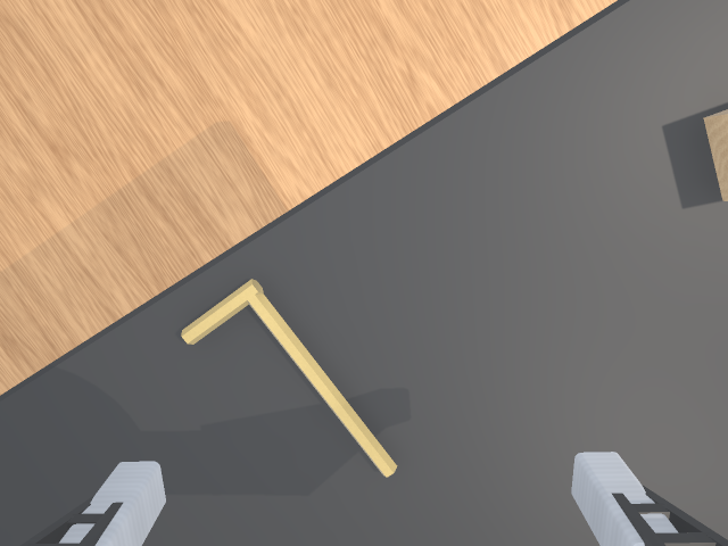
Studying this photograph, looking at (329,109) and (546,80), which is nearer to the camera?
(546,80)

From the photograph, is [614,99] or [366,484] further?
[366,484]

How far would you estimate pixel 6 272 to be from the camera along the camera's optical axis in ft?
3.550

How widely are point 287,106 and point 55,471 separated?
0.882 metres

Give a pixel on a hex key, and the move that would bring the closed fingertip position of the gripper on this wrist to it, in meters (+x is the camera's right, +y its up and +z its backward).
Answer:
(298, 356), offset (-0.022, 0.019, -0.051)

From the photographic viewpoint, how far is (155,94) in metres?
0.983

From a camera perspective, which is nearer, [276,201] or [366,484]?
[366,484]

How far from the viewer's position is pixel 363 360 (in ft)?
0.556

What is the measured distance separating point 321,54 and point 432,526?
928 mm

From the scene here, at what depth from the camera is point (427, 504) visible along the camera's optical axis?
0.588 feet

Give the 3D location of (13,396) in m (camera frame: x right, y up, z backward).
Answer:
(-0.128, -0.045, -0.181)

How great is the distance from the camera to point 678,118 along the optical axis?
0.147 m

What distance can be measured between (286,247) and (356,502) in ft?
0.317

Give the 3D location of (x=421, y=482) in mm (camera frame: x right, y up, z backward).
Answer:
(21, -75, -178)

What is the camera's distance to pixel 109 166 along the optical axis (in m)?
1.019

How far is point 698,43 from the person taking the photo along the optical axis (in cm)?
14.3

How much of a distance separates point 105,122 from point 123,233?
8.93 inches

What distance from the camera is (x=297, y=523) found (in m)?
0.184
